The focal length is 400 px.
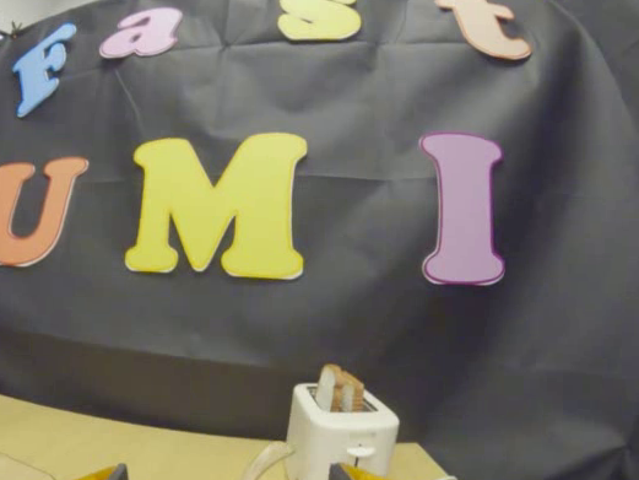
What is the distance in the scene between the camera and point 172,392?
25.71 inches

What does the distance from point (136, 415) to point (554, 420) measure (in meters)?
0.81

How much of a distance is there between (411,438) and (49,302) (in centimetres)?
80.1

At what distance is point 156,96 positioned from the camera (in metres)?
0.82

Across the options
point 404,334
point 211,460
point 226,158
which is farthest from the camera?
point 226,158

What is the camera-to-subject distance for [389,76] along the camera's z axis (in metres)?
0.76

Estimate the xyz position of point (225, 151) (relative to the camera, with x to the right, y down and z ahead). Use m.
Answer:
(-0.171, -0.199, 0.754)

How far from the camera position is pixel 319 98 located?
76.8cm

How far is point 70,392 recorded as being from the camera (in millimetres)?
656

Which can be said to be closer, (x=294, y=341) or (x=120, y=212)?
(x=294, y=341)

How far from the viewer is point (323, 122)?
29.48 inches

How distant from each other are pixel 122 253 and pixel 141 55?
60.2cm

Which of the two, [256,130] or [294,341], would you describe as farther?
[256,130]

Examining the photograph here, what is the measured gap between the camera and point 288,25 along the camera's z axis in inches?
32.93

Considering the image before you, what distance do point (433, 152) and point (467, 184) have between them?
8.4 centimetres

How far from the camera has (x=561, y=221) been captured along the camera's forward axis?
0.66 metres

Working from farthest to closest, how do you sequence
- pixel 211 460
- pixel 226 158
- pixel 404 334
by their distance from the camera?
pixel 226 158 > pixel 404 334 > pixel 211 460

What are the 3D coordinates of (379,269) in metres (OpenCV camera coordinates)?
(0.100, 0.050, 0.661)

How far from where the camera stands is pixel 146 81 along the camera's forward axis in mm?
838

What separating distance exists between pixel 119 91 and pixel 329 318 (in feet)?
2.54

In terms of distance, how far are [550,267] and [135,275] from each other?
77.6 centimetres

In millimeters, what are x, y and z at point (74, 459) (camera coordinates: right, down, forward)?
(-361, 368, 439)
